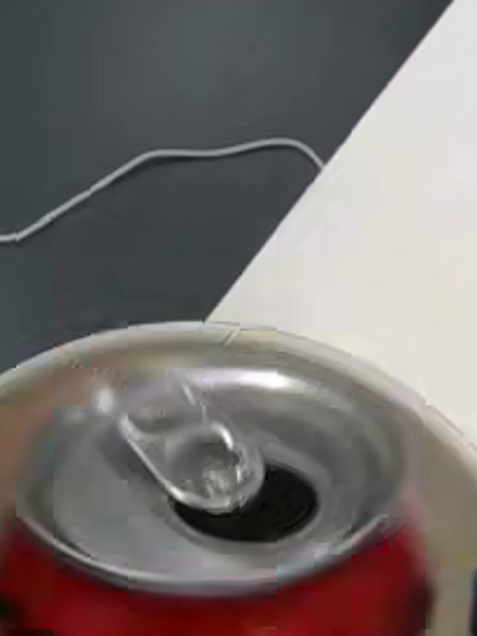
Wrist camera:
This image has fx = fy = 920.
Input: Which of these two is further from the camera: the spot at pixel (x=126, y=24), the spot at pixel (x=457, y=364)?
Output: The spot at pixel (x=126, y=24)
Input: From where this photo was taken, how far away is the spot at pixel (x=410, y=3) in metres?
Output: About 1.52 m
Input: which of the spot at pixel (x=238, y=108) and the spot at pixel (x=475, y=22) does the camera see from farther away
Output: The spot at pixel (x=238, y=108)
